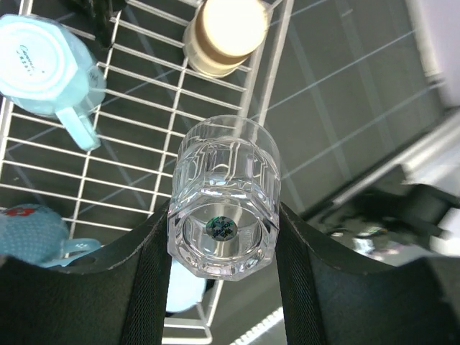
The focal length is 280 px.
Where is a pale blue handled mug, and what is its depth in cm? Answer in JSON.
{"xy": [47, 60], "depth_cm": 20.7}
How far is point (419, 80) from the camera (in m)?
0.516
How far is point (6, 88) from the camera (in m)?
0.203
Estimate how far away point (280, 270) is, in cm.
12.6
